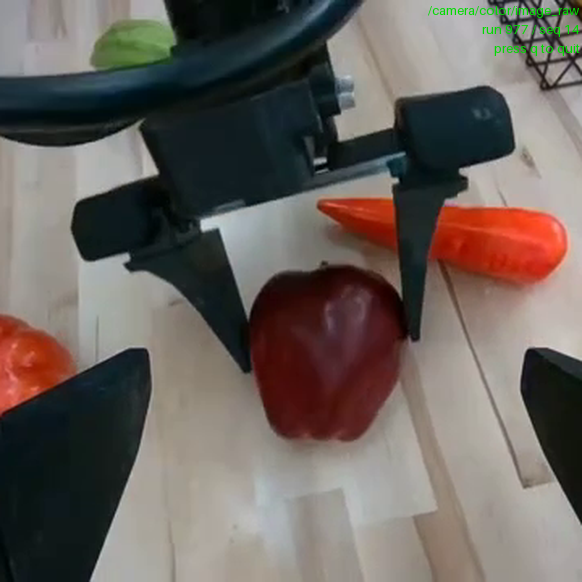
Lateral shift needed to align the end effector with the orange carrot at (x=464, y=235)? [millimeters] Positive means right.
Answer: 80
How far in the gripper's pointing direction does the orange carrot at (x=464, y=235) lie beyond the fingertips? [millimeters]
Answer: 194
